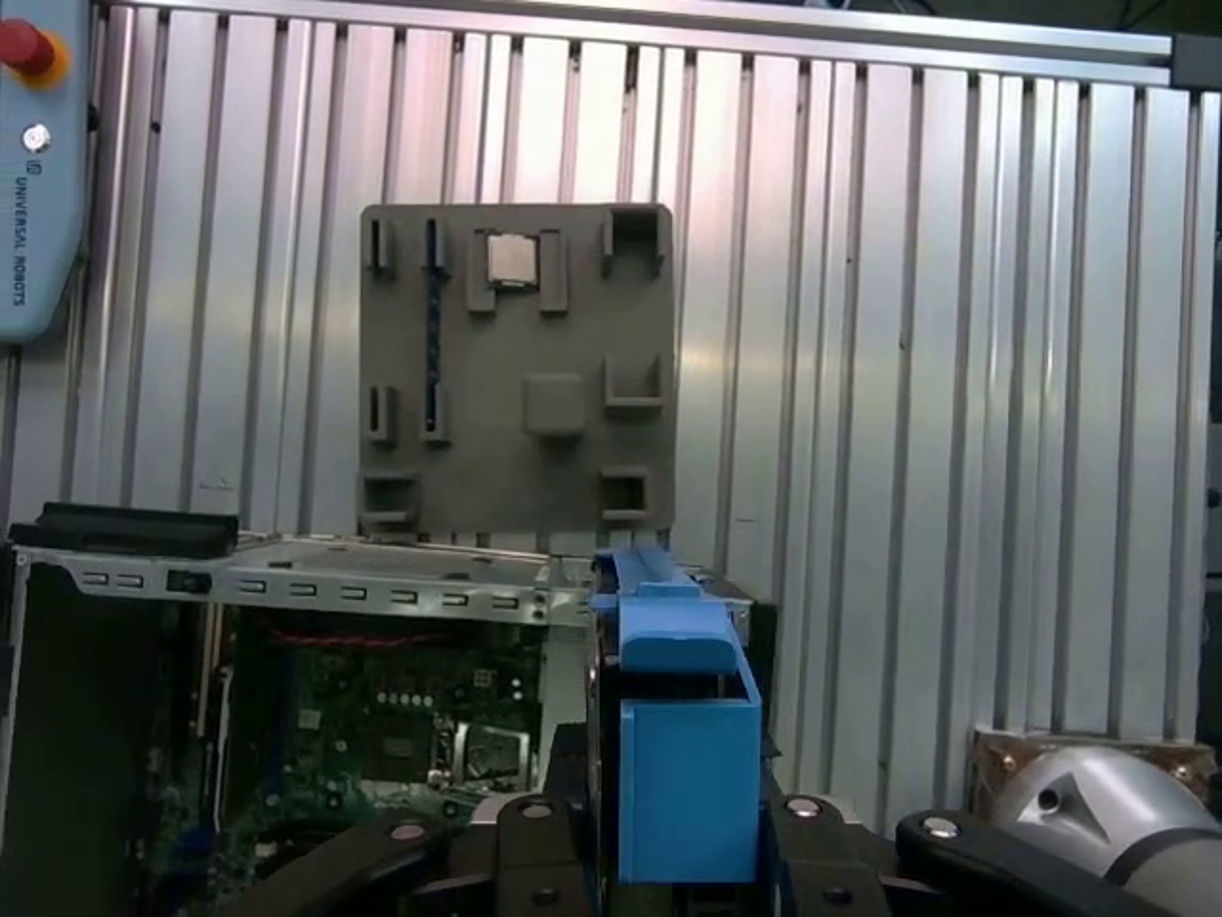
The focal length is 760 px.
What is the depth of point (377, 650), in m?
0.482
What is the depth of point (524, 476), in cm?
50.1
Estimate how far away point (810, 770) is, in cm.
50.8
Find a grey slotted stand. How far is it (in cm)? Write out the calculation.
Position in the image: (520, 323)
Edges: (517, 205), (517, 530)
Size in pixels = 530 - 205 = 325 px
Actual size ≈ 21.6 cm
Depth = focal length · actual size / size in pixels = 760 · 21.6 / 325 = 50.5 cm
